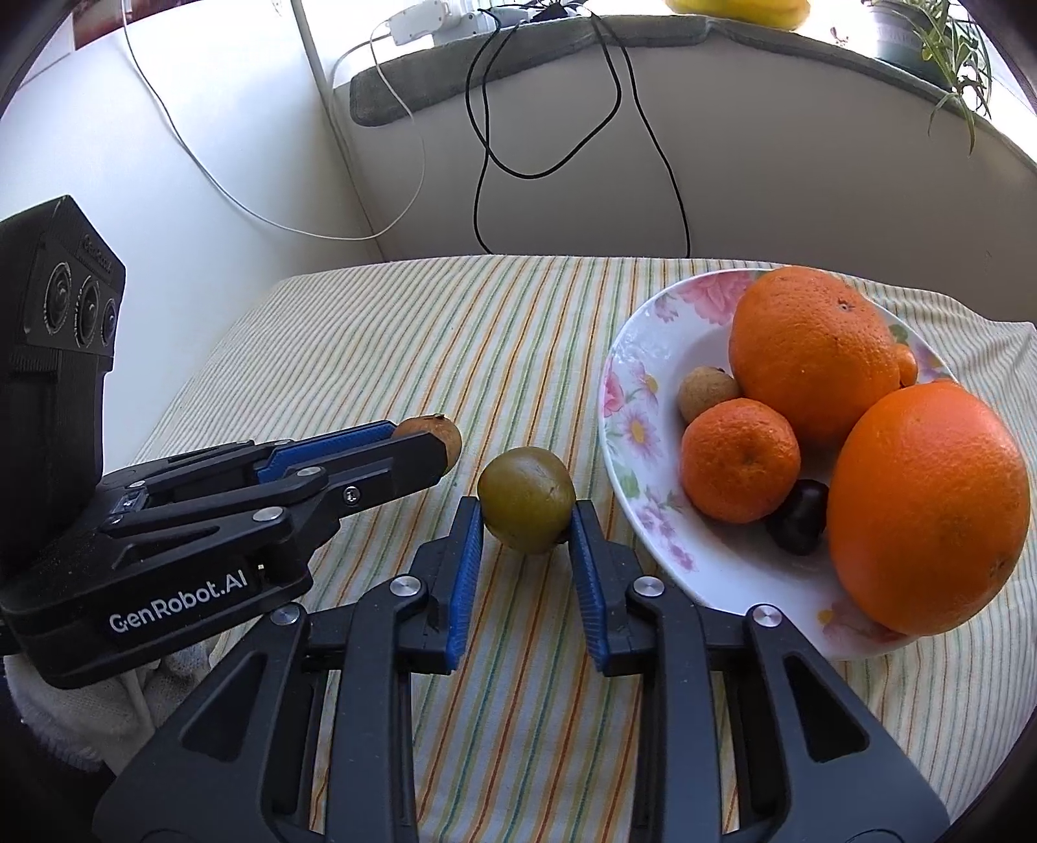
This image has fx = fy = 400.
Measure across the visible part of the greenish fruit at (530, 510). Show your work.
True size ≈ 3.3 cm
Edges: (514, 448), (541, 553)
Apparent size = √((541 - 514)² + (553 - 448)²) = 108 px
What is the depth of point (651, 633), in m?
0.07
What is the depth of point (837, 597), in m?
0.08
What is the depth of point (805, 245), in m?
0.35
